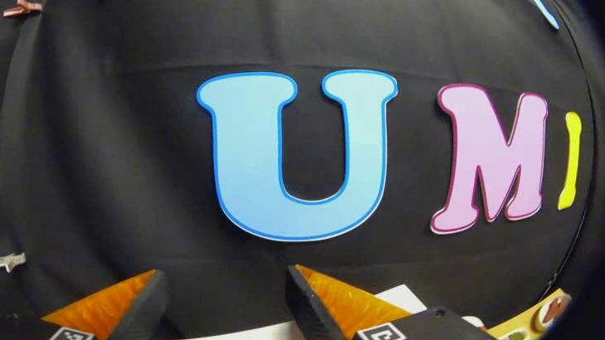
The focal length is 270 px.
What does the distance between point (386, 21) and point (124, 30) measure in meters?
0.510

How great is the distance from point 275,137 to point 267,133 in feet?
0.047

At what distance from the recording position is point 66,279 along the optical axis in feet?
1.270

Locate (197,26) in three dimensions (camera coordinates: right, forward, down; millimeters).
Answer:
(-168, 383, -295)

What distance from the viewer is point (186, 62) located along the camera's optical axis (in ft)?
1.272

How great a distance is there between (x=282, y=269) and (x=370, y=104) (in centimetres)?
34.2

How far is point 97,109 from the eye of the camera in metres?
0.372

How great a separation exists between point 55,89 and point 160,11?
0.989 feet

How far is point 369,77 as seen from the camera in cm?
41.1

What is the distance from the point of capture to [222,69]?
39.5 centimetres

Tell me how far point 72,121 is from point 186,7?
34.6cm

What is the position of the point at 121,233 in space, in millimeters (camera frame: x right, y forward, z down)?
(-324, 395, 143)

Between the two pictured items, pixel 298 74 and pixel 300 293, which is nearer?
pixel 300 293

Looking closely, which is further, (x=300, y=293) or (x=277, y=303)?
(x=277, y=303)

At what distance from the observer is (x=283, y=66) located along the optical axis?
0.403 metres

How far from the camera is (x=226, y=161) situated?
0.409m

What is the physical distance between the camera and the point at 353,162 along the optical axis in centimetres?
42.2

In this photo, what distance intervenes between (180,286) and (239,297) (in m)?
0.113

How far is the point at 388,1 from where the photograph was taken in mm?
407

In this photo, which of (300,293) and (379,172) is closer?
(300,293)

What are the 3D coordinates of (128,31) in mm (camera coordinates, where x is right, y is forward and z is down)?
(-316, 366, -312)
